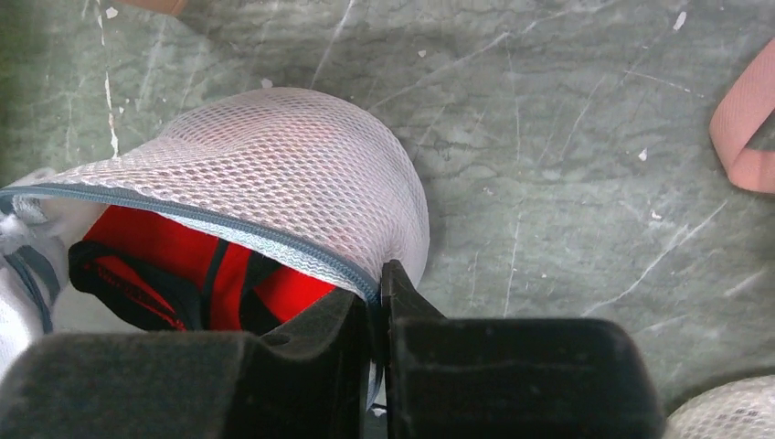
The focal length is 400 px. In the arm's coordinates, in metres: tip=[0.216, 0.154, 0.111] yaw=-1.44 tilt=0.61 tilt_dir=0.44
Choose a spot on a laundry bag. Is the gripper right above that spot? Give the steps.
Laundry bag: at (275, 169)
Spot straight below the gripper: (421, 199)
Offset right in the image ~ -0.037 m
Offset up in the image ~ 0.036 m
Image right, in the arm's axes = (cos(yaw), sin(yaw)) = (cos(-1.44), sin(-1.44)) = (0.130, -0.991)
Image up, in the arm's axes = (-sin(yaw), cos(yaw)) = (0.991, 0.130)
Move = offset right * image right + offset up * image up = -0.037 * (0.130, -0.991) + 0.036 * (0.991, 0.130) = (0.031, 0.041) m
Target = tip + move = (0.216, 0.154) + (0.031, 0.041) = (0.247, 0.195) m
Distance to move = sqrt(0.031**2 + 0.041**2) = 0.051 m
Lined up (within 0.02 m)? 0.051 >= 0.02, so no
